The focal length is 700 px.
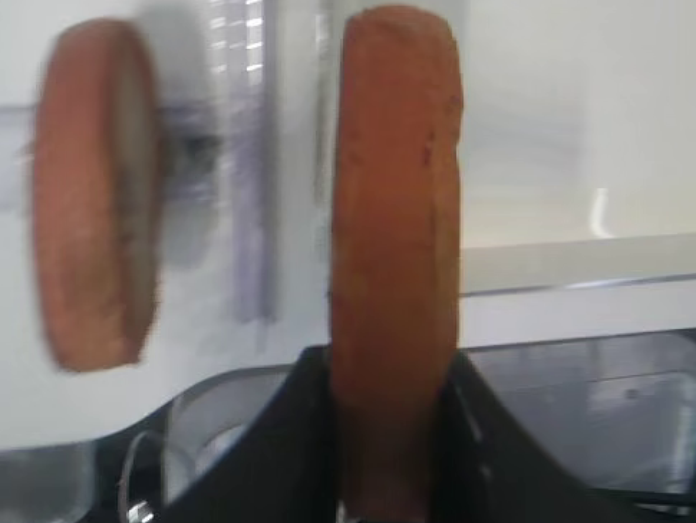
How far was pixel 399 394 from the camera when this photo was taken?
9.6 cm

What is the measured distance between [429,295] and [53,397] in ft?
0.75

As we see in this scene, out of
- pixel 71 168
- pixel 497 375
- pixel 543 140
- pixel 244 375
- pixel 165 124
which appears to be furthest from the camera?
pixel 497 375

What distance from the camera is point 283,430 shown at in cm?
9.0

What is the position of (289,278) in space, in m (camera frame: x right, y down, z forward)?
(-0.023, 0.006, 0.278)

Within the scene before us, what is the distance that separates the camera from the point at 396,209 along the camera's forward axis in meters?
0.09

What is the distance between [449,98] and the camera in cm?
9.7

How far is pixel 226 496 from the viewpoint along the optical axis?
0.250 ft

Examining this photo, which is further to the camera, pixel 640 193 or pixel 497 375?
pixel 497 375

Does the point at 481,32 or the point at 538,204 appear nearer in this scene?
the point at 481,32

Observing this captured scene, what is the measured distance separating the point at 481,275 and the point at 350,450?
0.18 m

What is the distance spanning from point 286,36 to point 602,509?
20.5 cm

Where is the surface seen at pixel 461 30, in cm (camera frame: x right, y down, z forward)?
(4.2, -8.5, 25.2)

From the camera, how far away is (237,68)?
246mm

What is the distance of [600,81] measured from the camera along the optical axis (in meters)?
0.27

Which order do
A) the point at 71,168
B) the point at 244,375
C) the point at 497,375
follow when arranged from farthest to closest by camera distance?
the point at 497,375 > the point at 244,375 > the point at 71,168

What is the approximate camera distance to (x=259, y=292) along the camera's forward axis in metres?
0.28

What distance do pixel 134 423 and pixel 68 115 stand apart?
16.5 cm

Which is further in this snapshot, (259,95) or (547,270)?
(547,270)

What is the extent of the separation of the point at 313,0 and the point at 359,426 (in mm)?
180

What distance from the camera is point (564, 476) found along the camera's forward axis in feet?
0.26

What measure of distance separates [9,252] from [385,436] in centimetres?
20.3

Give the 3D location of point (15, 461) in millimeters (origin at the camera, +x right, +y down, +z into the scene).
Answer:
(-129, 77, 288)
